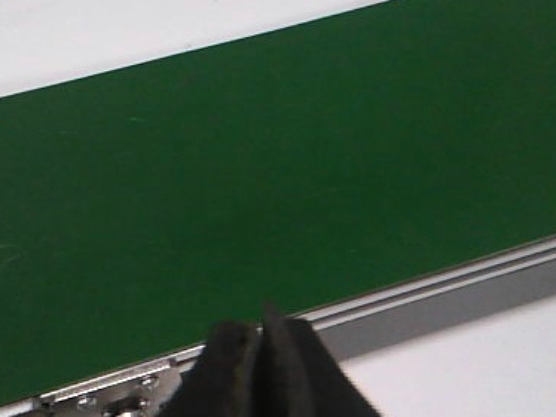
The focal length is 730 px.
Question: How far from the camera would you say the spot at (474, 373) is? Give it in inches.
Answer: ~13.7 in

Question: Would you say the spot at (246, 250) sits under 20 in away from the camera? (Y/N)
Answer: Y

Question: Please tell me the depth of the spot at (397, 49) as seen from the camera. Give it in inches.
Answer: ~14.1 in

Question: How far is it from the spot at (153, 131) over to the spot at (246, 250)? Give it in inches.
Answer: ~3.0 in

Question: Depth-wise, the spot at (153, 131) or the spot at (174, 347): which comes first?
Answer: the spot at (174, 347)

